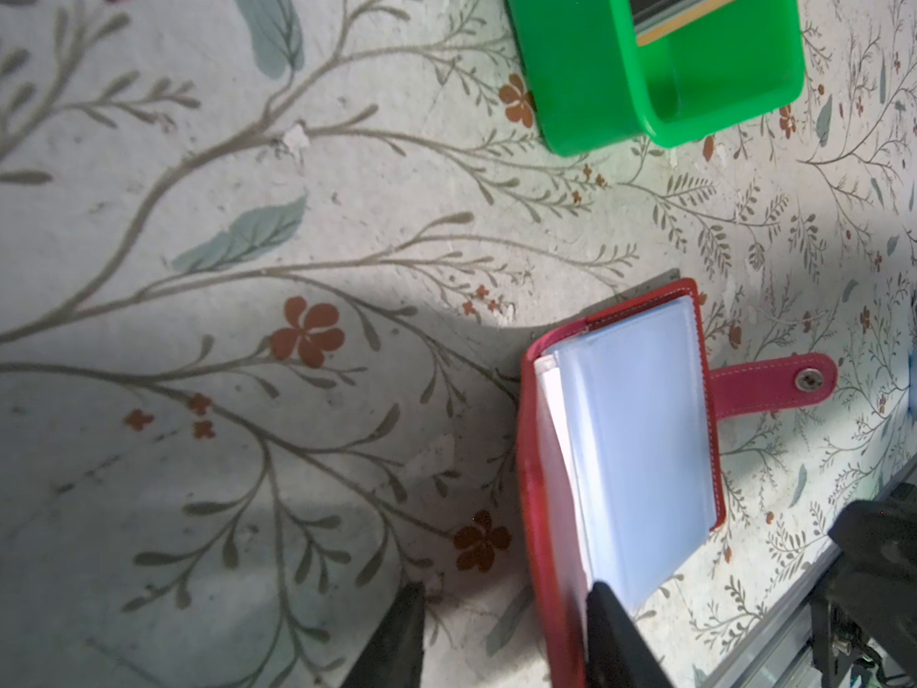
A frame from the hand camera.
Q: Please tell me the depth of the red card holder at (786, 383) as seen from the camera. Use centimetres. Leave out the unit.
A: 17.8
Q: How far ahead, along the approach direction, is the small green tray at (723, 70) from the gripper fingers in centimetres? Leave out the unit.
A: 11.8
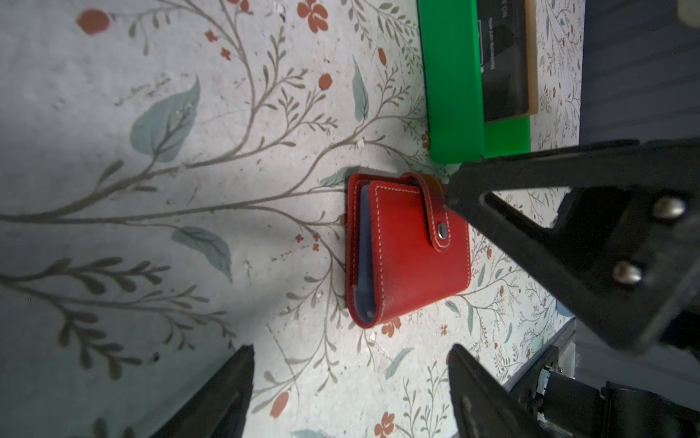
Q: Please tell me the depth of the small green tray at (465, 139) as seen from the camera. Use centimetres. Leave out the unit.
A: 15.6
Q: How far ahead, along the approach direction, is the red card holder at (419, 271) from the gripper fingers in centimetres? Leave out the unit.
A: 5.1
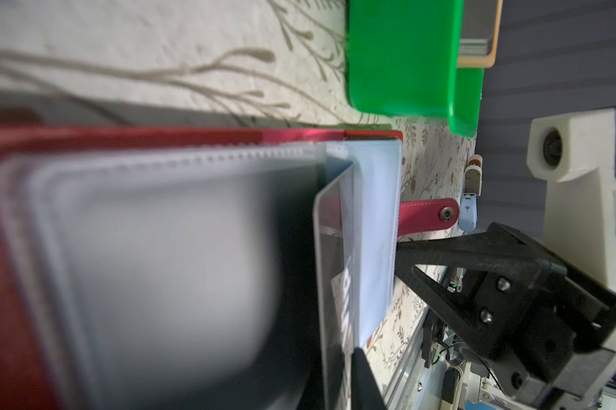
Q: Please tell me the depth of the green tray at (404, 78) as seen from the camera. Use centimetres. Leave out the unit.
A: 8.2
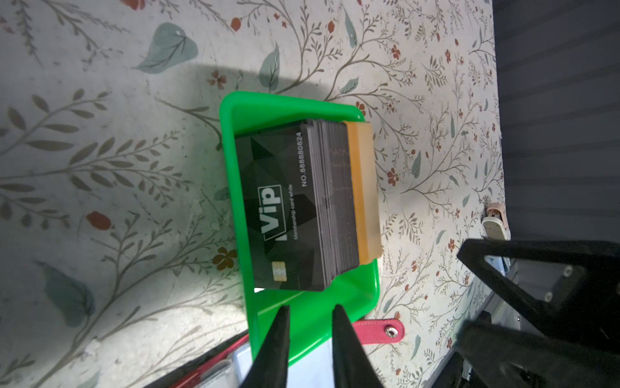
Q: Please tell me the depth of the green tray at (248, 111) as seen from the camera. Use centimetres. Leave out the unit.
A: 10.9
